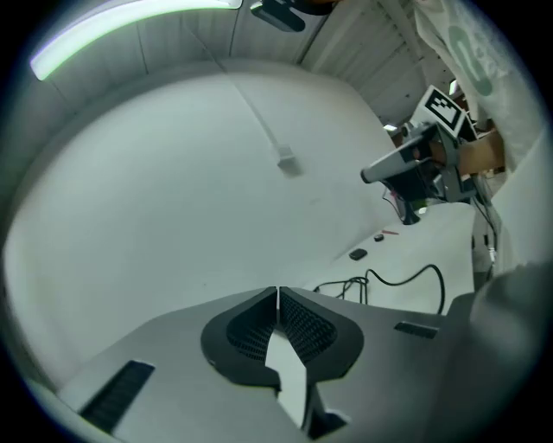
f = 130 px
The spot at (x=261, y=217) lies at roughly 0.51 meters from the camera.
The spot at (x=273, y=208) lies at roughly 0.54 meters from the camera.
The spot at (x=180, y=187) lies at roughly 0.41 meters from the camera.
The spot at (x=336, y=123) lies at roughly 0.84 meters from the camera.
The spot at (x=225, y=234) lies at roughly 0.45 meters from the camera.
The spot at (x=270, y=177) lies at roughly 0.55 meters from the camera.
